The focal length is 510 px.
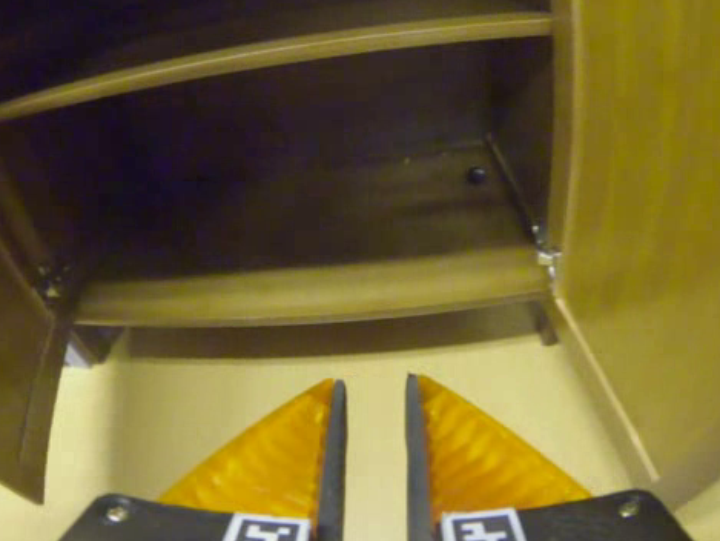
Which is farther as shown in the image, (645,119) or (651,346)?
(651,346)

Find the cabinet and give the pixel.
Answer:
[292, 123]

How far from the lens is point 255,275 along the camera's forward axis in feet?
1.872

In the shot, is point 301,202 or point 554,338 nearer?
point 554,338

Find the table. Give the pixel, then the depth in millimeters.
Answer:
(184, 406), 559 millimeters

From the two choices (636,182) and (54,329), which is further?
(54,329)

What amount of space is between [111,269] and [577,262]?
0.554 metres

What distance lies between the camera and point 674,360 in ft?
0.791

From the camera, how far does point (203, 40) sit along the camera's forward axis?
40.6 centimetres

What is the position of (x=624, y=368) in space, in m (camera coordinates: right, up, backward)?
(0.185, -0.087, -0.312)

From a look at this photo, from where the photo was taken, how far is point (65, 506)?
1.465 feet

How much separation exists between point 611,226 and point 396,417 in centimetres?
32.6

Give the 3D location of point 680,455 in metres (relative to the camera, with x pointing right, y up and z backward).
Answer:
(0.191, -0.140, -0.237)

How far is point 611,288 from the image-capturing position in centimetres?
31.5

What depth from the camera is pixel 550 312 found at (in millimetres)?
464

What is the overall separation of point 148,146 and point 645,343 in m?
0.759

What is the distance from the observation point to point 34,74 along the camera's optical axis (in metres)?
0.428

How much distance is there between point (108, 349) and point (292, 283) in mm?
318

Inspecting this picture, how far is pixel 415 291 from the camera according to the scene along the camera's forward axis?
519mm
